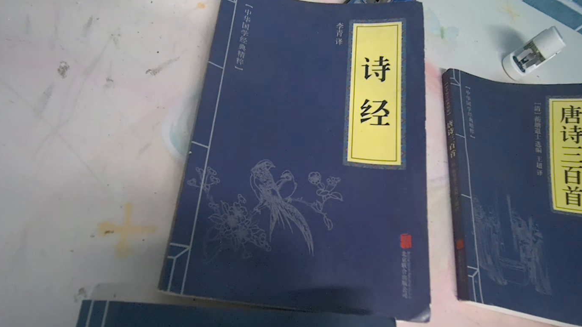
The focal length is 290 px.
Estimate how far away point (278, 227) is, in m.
0.14
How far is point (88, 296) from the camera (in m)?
0.12
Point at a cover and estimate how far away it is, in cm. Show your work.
Pixel: (301, 225)
Opposite edges: (192, 134), (425, 165)
Size in the image = √((425 − 192)² + (165 − 134)²) = 235 px
Actual size ≈ 12.7 cm
Distance = focal length × actual size / size in the image = 290 × 12.7 / 235 = 15.7 cm
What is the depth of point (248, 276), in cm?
13.4
